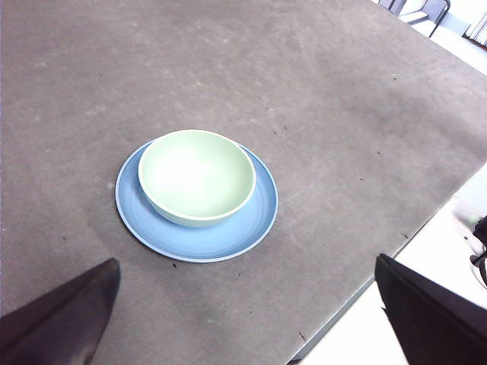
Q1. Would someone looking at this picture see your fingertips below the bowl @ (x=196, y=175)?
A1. Yes.

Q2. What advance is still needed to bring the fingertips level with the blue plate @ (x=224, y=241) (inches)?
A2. That'd be 10.1 inches.

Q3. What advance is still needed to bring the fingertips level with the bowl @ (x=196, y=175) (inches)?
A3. That'd be 12.9 inches.

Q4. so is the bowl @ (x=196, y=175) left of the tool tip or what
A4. yes

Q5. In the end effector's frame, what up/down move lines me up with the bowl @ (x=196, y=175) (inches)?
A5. In gripper coordinates, the vertical correction needed to align with the bowl @ (x=196, y=175) is 3.2 inches down.

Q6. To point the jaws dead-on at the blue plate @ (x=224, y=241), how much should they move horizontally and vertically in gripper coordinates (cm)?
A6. Go 3.1 centimetres to the left and 14.0 centimetres down.

